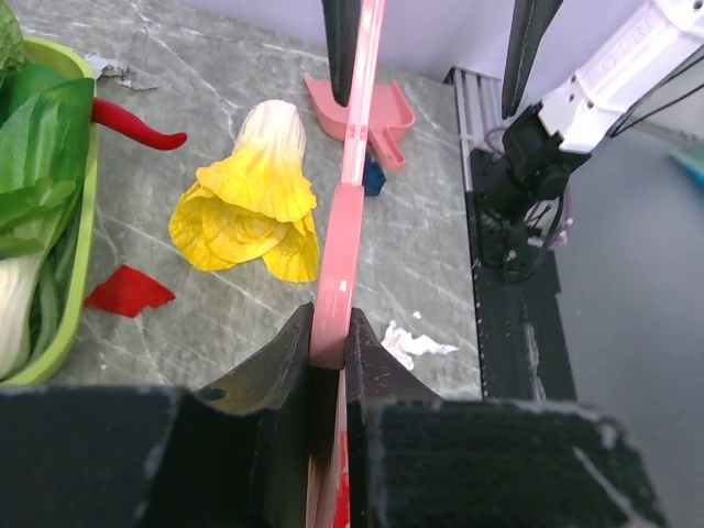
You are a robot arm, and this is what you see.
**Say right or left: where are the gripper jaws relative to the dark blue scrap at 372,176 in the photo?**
left

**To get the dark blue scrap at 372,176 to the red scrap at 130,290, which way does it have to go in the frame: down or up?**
down

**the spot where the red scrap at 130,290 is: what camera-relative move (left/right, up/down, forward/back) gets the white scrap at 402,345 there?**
left 25.4 cm, up 5.6 cm, back 3.1 cm

